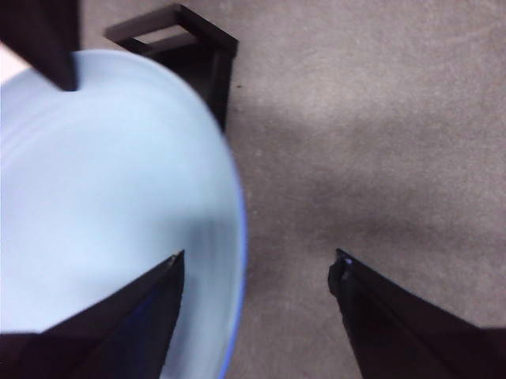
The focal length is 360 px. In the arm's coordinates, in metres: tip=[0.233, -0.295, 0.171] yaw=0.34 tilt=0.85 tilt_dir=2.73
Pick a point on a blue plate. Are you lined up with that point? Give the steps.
Blue plate: pixel (103, 174)
Where the gripper would land, going straight down: (408, 259)
Error right in the image ≈ -0.086 m
Error up in the image ≈ 0.043 m
Image right, in the arm's axes = (cos(yaw), sin(yaw)) = (cos(0.34), sin(0.34)) = (0.943, 0.333)
Image up, in the arm's axes = (-sin(yaw), cos(yaw)) = (-0.333, 0.943)
Move = error right · image right + error up · image up = -0.086 · (0.943, 0.333) + 0.043 · (-0.333, 0.943) = (-0.095, 0.012) m
Target = tip + move = (0.233, -0.295) + (-0.095, 0.012) = (0.138, -0.283) m
Length of the move = √((-0.095)² + 0.012²) = 0.096 m
Lined up (within 0.02 m)? 0.096 ≥ 0.02, so no
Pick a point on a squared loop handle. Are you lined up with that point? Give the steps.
Squared loop handle: pixel (198, 47)
Where the gripper would land, going straight down: (408, 259)
Error right in the image ≈ -0.172 m
Error up in the image ≈ 0.210 m
Image right, in the arm's axes = (cos(yaw), sin(yaw)) = (cos(0.34), sin(0.34)) = (0.943, 0.333)
Image up, in the arm's axes = (-sin(yaw), cos(yaw)) = (-0.333, 0.943)
Move = error right · image right + error up · image up = -0.172 · (0.943, 0.333) + 0.210 · (-0.333, 0.943) = (-0.232, 0.141) m
Target = tip + move = (0.233, -0.295) + (-0.232, 0.141) = (0.001, -0.154) m
Length of the move = √((-0.232)² + 0.141²) = 0.271 m
Lined up (within 0.02 m)? 0.271 ≥ 0.02, so no
